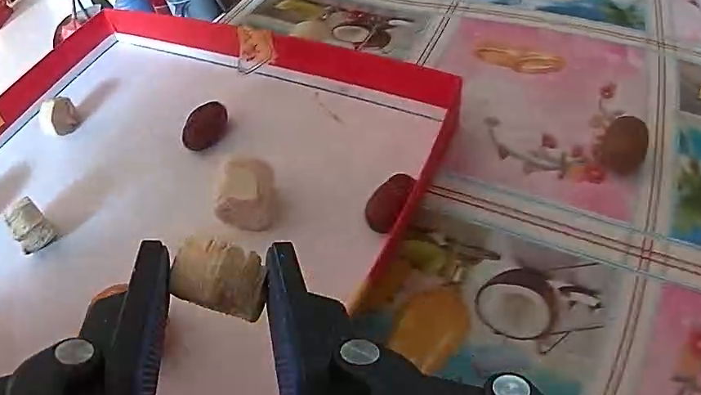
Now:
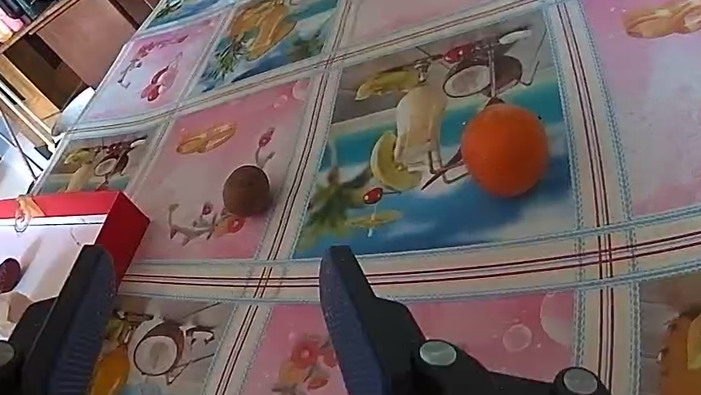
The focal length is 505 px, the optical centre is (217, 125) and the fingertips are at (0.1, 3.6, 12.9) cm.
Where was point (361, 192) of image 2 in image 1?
out of view
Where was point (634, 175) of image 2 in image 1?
out of view
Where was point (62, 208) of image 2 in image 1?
[325, 66]
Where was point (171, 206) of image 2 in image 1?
[489, 120]
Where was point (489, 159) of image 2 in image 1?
out of view
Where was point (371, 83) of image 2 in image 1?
out of view
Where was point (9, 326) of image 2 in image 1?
[242, 204]
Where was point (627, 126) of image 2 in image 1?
out of view
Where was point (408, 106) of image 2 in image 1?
out of view
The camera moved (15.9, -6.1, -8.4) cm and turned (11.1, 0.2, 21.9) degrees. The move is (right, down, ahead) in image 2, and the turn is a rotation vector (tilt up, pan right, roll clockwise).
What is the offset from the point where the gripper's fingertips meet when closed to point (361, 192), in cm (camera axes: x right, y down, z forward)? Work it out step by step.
In image 1: out of view, so can't triangulate
Estimated depth ~ 21.8 cm
Right of the camera ~ 6.5 cm
Down from the camera ~ 3.0 cm
From the fingertips = (right, down, depth) - fingertips = (6.5, 3.0, 21.8) - (0.1, 3.6, 12.9) = (6.4, -0.6, 8.9) cm
If I closed now, would that point be between the fingertips? no
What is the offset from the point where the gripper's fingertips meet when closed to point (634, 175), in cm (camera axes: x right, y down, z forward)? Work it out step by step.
In image 1: out of view, so can't triangulate
Estimated depth ~ 13.1 cm
Right of the camera ~ 14.6 cm
Down from the camera ~ 1.8 cm
From the fingertips = (right, down, depth) - fingertips = (14.6, 1.8, 13.1) - (0.1, 3.6, 12.9) = (14.5, -1.8, 0.2) cm
If I closed now, would that point be between the fingertips? no
